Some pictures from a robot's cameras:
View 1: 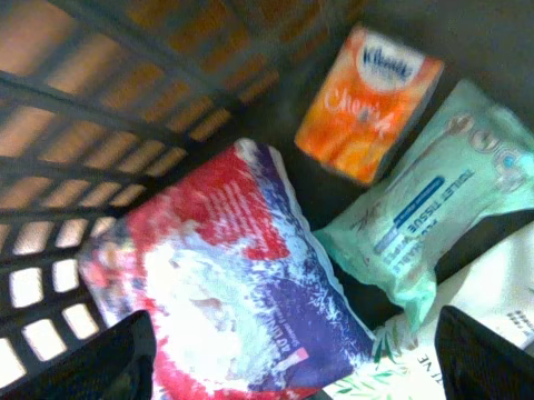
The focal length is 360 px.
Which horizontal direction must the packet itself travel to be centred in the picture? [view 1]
left
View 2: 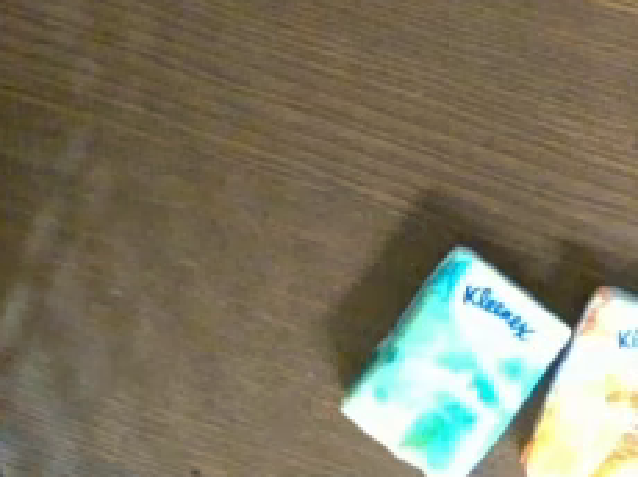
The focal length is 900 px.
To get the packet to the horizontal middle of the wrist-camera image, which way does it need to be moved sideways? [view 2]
left
